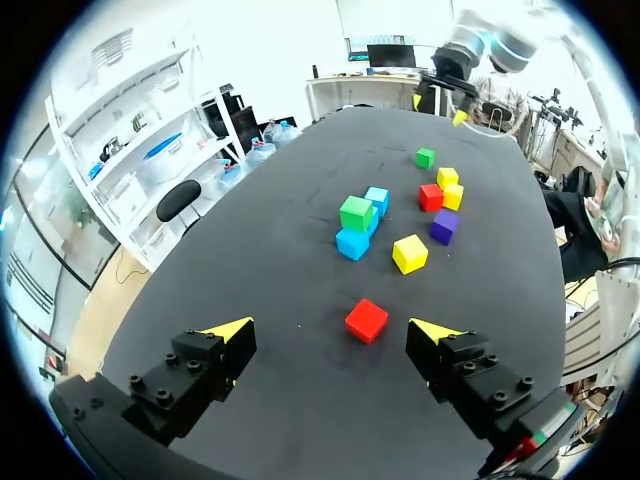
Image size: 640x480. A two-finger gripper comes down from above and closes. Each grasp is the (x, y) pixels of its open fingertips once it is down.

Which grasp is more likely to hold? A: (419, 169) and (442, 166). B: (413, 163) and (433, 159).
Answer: B

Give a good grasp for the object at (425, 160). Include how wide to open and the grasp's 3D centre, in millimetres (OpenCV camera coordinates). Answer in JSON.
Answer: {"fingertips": [[413, 159], [434, 166]], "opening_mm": 47, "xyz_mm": [192, -166, 375]}

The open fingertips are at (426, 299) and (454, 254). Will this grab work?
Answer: No

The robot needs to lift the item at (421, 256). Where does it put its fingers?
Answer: [[388, 278], [427, 242]]

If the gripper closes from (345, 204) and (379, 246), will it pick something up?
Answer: Yes

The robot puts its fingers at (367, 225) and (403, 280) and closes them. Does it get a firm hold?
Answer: No

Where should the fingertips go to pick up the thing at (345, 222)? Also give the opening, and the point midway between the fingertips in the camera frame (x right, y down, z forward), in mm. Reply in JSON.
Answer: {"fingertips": [[336, 223], [374, 235]], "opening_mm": 53, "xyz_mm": [31, -19, 259]}

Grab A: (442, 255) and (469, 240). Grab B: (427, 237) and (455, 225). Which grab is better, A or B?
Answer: B

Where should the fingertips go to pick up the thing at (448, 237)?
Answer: [[427, 223], [459, 240]]

